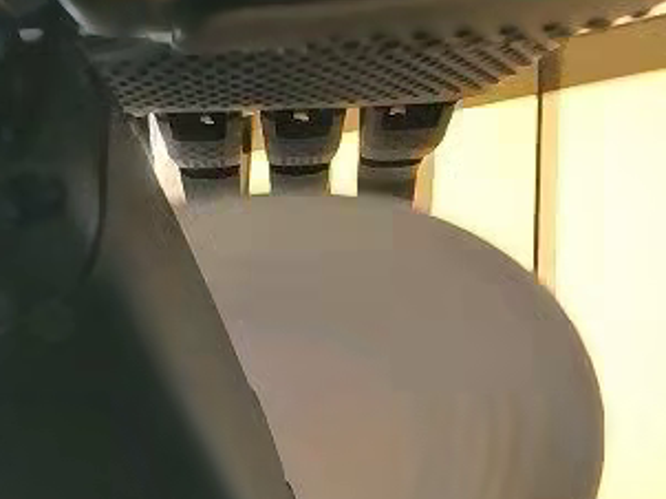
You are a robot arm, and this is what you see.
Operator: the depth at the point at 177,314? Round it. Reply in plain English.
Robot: Approximately 6 centimetres.
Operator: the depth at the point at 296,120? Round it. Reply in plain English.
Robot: Approximately 15 centimetres.
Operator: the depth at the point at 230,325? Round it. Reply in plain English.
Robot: Approximately 16 centimetres.
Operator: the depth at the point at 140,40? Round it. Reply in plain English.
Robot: Approximately 6 centimetres.
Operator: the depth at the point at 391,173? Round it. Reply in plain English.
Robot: Approximately 18 centimetres.
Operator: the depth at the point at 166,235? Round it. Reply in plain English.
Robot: Approximately 6 centimetres.
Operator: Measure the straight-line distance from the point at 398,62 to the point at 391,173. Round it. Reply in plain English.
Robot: About 10 centimetres apart.
